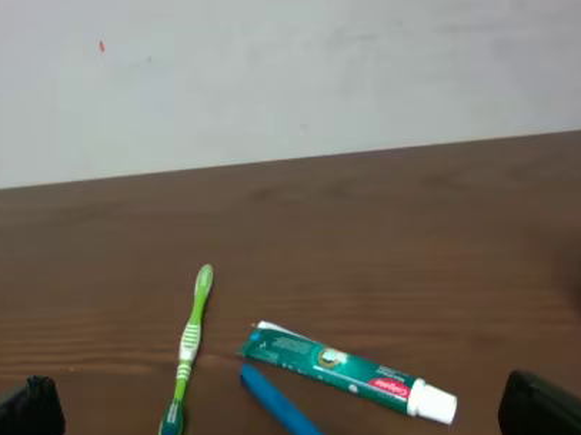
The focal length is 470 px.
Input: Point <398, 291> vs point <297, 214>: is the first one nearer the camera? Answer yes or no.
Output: Yes.
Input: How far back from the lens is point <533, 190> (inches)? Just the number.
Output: 19.4
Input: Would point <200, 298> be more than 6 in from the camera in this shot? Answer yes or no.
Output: Yes.
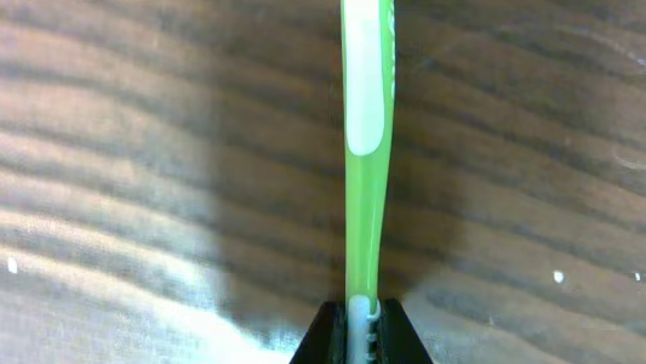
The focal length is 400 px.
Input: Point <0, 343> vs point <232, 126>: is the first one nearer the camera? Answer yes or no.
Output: No.
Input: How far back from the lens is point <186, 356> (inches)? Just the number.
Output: 4.3
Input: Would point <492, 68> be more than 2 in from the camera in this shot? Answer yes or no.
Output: Yes.
